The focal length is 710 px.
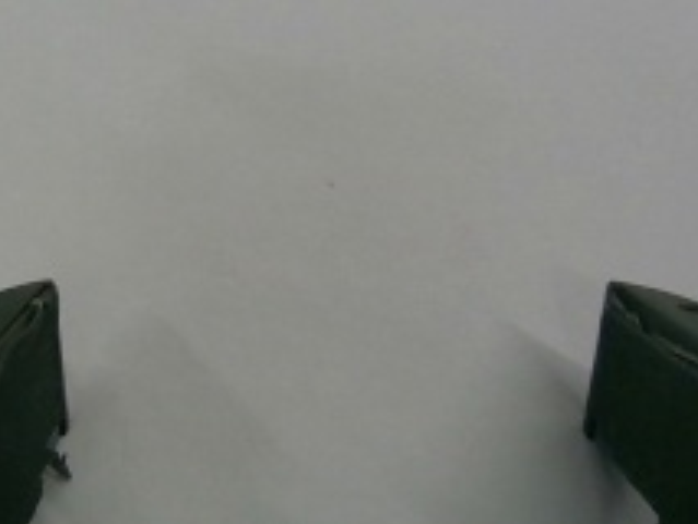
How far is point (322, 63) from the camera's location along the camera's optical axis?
0.462ft

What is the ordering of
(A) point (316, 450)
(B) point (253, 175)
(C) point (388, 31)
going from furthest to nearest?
(C) point (388, 31), (B) point (253, 175), (A) point (316, 450)

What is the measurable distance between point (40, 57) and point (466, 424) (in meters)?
0.104

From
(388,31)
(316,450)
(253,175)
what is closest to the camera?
(316,450)

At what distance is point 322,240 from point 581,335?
0.144ft

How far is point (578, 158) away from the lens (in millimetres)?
135

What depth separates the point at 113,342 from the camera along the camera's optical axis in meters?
0.107

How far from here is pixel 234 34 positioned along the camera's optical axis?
143mm

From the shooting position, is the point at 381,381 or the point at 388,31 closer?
the point at 381,381

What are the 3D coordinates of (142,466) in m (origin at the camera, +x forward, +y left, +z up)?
(0.098, 0.029, -0.029)

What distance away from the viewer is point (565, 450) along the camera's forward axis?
10.7 cm

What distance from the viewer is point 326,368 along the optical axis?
109 mm

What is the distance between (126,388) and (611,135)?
0.322 ft

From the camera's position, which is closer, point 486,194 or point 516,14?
point 486,194

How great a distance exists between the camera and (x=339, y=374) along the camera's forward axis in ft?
0.355

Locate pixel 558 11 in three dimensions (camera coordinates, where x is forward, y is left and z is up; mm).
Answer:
(155, -43, 52)

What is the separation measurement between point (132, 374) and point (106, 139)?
0.047 m

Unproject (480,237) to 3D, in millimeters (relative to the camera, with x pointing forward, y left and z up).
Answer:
(124, -22, 4)

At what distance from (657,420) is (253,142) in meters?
0.080

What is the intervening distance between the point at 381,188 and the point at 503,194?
0.070 feet

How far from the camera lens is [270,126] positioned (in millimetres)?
132

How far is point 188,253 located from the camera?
11.6 cm
